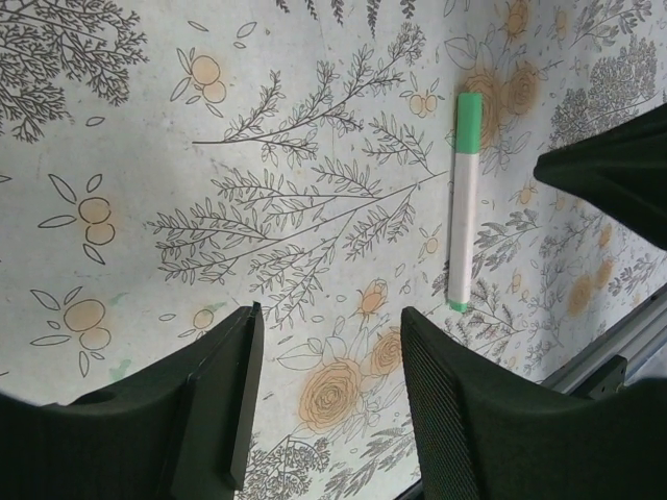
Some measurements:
viewer distance to the point at (70, 218): 14.4 cm.
the point at (168, 180) camera depth: 15.9 cm.
depth reading for the point at (117, 319): 16.1 cm.
